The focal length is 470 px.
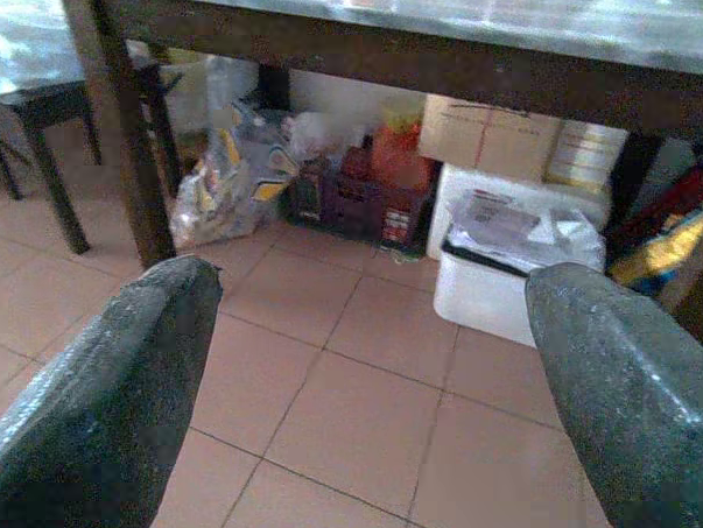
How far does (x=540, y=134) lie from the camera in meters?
1.05

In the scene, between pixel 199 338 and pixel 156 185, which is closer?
pixel 199 338

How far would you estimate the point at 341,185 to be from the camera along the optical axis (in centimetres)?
132.1

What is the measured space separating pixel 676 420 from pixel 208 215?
1.31m

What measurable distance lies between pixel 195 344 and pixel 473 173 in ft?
3.74

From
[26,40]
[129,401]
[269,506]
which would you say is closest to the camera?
[129,401]

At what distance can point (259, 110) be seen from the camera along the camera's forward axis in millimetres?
1321

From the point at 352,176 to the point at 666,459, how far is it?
1.26 metres

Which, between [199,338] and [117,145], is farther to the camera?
[117,145]

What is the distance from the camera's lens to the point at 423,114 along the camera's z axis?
1.17m

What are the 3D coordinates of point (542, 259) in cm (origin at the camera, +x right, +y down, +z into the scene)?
(38.5, -1.0, 96.4)

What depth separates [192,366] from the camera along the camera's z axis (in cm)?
8.5

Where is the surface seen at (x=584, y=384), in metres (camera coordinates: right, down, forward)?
(0.039, 0.020, 0.080)

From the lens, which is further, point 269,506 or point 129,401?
point 269,506

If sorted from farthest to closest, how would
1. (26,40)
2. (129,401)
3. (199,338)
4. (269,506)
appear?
1. (26,40)
2. (269,506)
3. (199,338)
4. (129,401)

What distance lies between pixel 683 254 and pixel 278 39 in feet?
2.83

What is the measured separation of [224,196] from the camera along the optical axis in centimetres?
124.7

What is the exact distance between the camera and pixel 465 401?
100.8cm

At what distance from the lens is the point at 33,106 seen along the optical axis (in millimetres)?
1029

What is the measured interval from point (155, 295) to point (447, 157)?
45.48 inches

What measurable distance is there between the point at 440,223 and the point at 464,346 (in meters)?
0.34

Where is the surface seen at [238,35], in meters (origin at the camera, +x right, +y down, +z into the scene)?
(-0.166, -0.336, 0.683)

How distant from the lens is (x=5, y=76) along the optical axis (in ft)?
3.34
